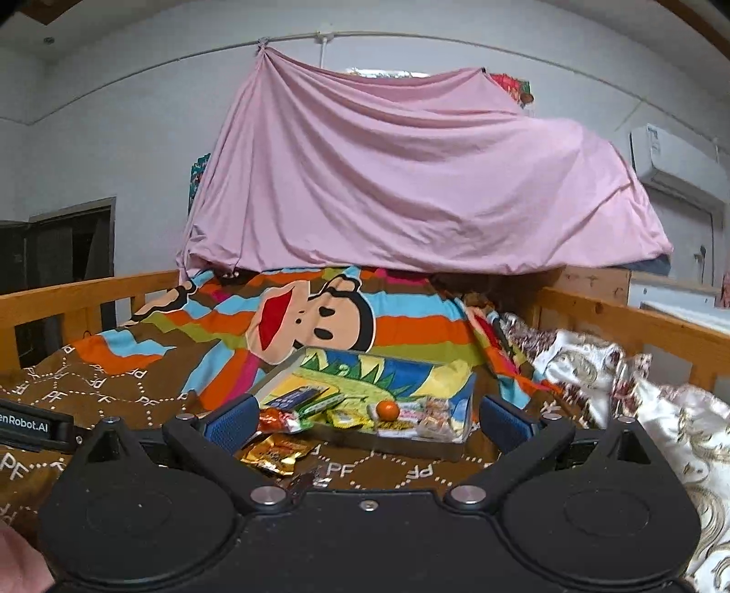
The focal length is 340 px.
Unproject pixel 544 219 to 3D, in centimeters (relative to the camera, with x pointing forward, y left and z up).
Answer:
(81.4, -47.4, 25.8)

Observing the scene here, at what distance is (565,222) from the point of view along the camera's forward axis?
0.785 metres

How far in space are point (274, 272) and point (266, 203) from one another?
0.891 feet

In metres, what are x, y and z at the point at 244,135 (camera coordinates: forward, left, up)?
(1.082, 0.465, 0.665)

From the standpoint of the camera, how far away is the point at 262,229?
3.489ft

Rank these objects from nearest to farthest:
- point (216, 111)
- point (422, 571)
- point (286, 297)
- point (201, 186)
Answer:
point (422, 571), point (286, 297), point (201, 186), point (216, 111)

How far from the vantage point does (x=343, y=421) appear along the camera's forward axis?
1.415ft

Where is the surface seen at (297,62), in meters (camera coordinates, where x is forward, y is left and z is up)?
(1.078, 0.289, 1.013)

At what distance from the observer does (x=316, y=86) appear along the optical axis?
102.7 centimetres

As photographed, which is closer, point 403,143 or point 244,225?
point 403,143

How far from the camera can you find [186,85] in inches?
45.21

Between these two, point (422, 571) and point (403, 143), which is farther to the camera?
point (403, 143)

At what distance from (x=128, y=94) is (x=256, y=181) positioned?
1078 mm

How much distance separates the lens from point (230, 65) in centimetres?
113.3

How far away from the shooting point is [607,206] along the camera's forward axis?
2.436 ft

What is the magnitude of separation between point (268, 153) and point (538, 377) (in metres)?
1.094

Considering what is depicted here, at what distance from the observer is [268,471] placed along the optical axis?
35.9 cm

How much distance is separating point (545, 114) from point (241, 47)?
4.579ft

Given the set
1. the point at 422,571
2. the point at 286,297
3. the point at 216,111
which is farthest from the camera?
the point at 216,111

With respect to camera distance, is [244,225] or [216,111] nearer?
[244,225]

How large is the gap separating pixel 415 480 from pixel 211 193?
1.074 metres

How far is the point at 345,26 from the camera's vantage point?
43.26 inches

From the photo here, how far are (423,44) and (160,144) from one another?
1.250 meters
